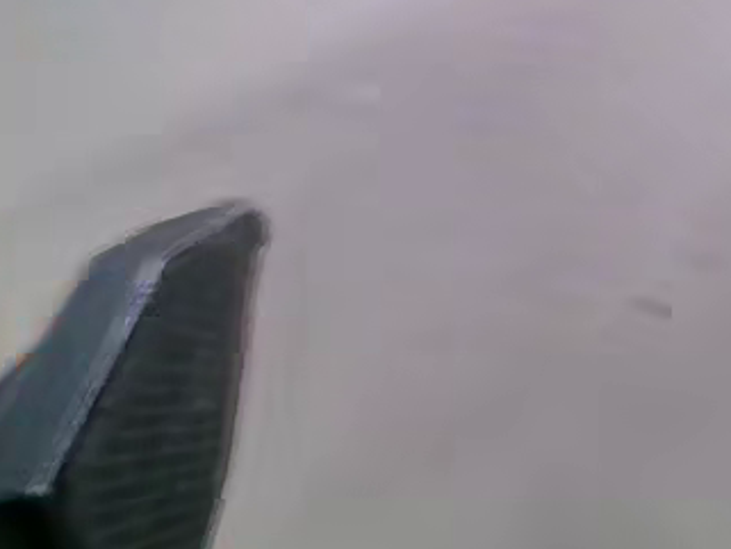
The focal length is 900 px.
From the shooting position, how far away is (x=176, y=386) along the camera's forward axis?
0.076 meters

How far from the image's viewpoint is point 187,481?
7.8 centimetres

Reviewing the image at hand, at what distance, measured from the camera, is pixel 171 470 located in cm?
7.5

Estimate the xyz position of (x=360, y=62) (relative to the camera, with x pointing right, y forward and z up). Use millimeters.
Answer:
(-1, 160, 38)

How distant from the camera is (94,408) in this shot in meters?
0.064

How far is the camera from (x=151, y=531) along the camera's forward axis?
0.072 metres

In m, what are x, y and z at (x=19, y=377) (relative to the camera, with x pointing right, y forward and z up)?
(-0.025, 0.068, -0.007)

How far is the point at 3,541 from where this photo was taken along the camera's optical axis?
61 millimetres

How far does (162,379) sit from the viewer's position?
74 mm

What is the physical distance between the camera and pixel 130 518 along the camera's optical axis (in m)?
0.069

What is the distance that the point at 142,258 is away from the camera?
77 mm
